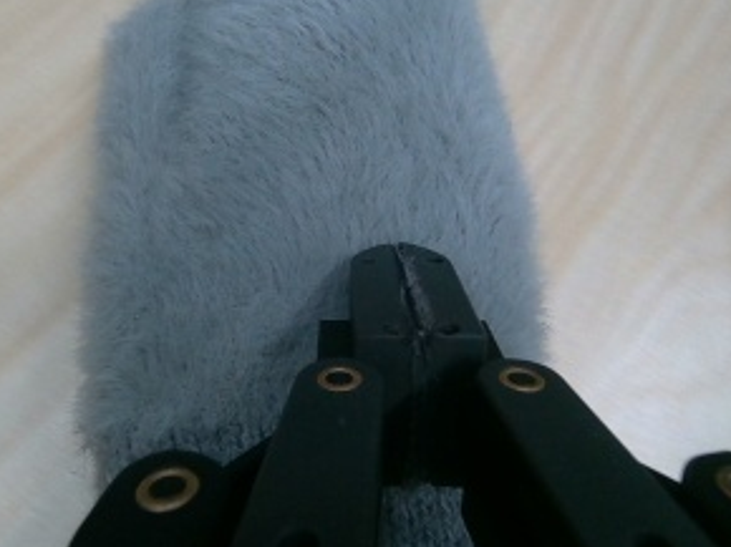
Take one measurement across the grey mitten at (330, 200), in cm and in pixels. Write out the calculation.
Real span ≈ 10.4 cm
Endpoints: (93, 223), (525, 182)
Span in the image = √((525 - 93)² + (223 - 182)²) = 434 px
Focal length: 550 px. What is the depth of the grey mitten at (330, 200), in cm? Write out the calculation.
Distance from the camera = focal length · real span / span in the image = 550 · 10.4 / 434 = 13.2 cm
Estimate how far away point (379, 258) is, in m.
0.106
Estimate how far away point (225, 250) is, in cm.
11.0
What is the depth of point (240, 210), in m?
0.116
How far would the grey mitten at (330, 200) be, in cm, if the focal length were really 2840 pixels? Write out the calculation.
Distance from the camera = focal length · real span / span in the image = 2840 · 10.4 / 434 = 68.1 cm
